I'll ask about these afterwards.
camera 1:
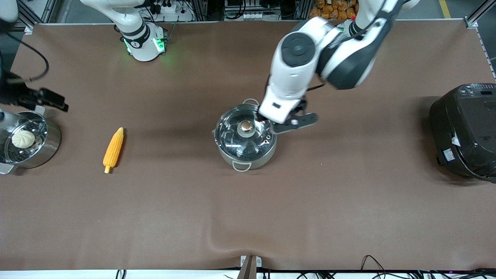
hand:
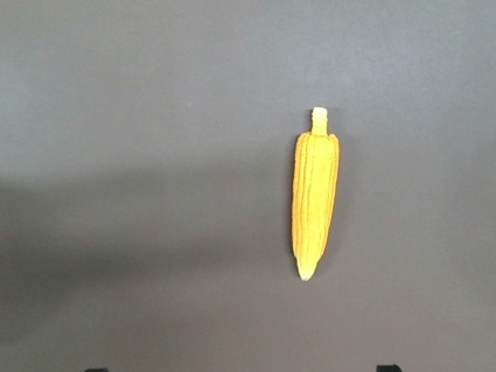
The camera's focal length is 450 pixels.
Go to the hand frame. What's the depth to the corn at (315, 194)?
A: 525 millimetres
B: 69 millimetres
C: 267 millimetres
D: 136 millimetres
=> A
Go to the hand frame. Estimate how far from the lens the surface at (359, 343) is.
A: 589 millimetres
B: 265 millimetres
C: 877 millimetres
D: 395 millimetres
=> A
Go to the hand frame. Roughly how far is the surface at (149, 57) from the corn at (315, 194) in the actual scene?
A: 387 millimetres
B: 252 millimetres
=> B
